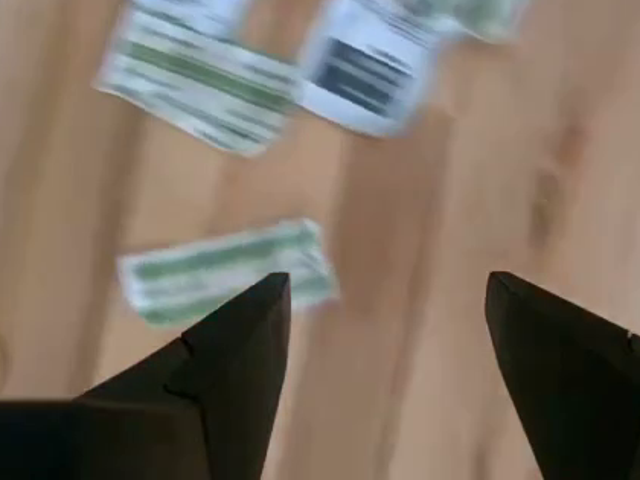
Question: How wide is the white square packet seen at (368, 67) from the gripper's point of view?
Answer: 0.053 m.

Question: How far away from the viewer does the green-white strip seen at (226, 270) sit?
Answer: 0.205 m.

